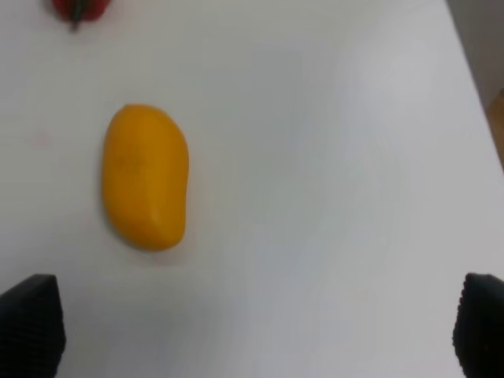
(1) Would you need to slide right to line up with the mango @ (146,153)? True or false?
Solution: False.
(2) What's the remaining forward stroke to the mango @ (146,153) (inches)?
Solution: 9.4
